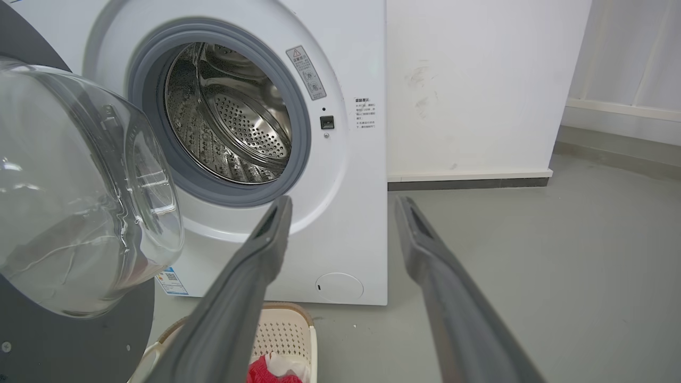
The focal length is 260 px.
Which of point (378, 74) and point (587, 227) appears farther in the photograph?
point (587, 227)

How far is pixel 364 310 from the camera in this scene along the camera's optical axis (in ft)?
2.179

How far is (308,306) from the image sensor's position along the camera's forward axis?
682 mm

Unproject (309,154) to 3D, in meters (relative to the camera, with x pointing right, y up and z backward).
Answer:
(-0.050, 0.059, -0.477)

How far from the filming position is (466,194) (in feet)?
3.450

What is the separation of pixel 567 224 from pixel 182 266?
115.9cm

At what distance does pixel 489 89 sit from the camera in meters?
0.890

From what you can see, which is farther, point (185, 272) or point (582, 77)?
point (582, 77)

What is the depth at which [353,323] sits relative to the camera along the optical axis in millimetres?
638

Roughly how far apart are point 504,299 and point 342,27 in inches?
27.82

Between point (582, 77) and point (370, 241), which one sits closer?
point (370, 241)

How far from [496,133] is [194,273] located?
1.073 meters

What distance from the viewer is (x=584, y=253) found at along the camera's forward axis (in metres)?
0.735

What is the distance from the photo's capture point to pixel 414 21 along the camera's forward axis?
2.688 feet

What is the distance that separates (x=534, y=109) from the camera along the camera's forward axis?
0.908 metres

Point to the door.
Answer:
(52, 346)

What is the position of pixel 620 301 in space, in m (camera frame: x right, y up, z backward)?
(0.683, -0.279, -0.596)

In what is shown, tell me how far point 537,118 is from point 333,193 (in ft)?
2.867
